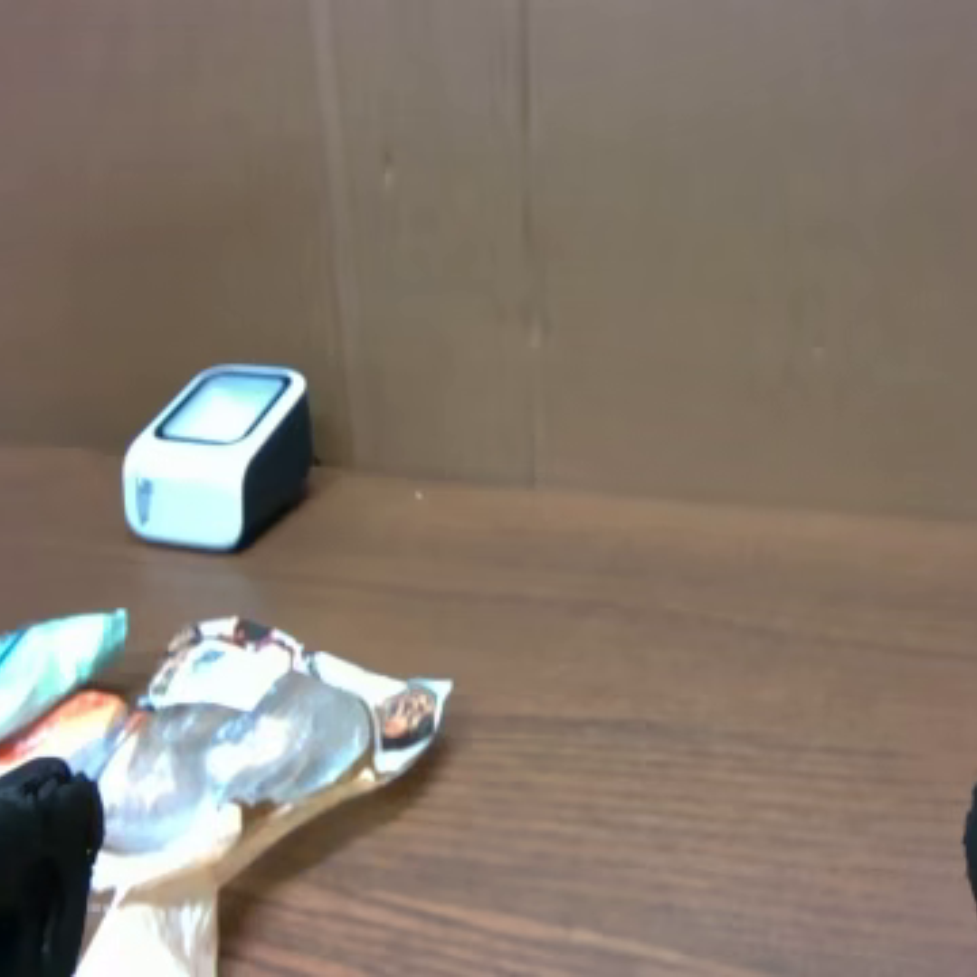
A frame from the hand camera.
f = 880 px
> What's the sideways correction so the jaws line up with the teal packet @ (31, 663)?
Something like 0.229 m to the left.
> how much further does the gripper need to advance to be level with the teal packet @ (31, 663)
0.242 m more.
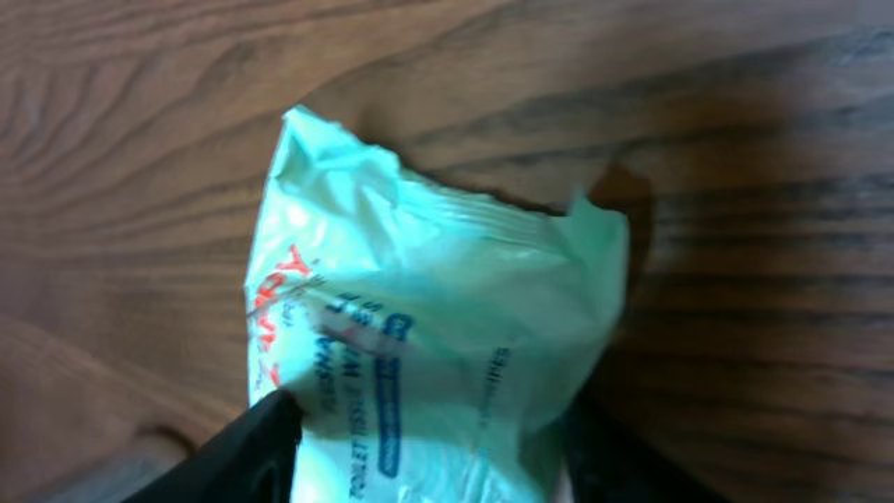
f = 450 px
> What's the sideways correction so the jaws line up with the teal packet @ (436, 295)?
Something like 0.001 m to the left.
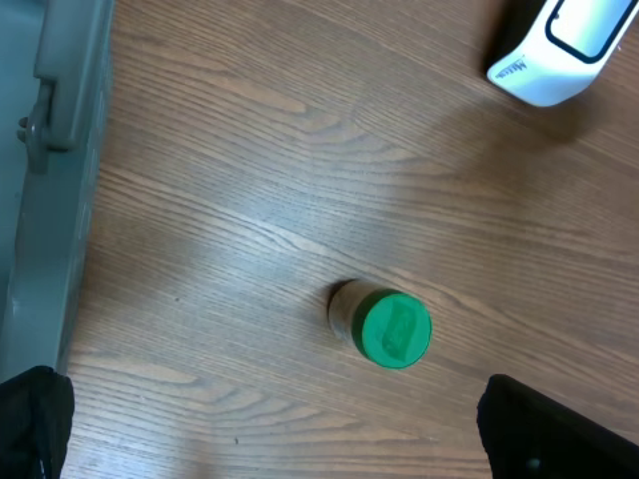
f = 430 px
> What's the sideways correction so the jaws line up with the green-lidded jar @ (381, 321)?
Something like 0.091 m to the right.
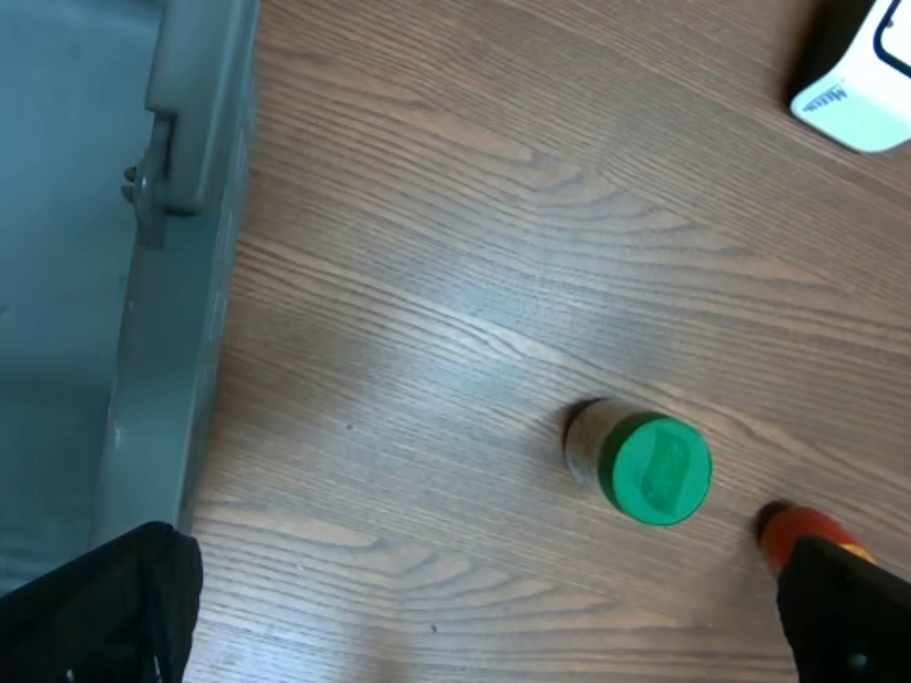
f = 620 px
> What's the sideways correction so the jaws line up with the grey bin @ (54, 283)?
Something like 0.254 m to the left.
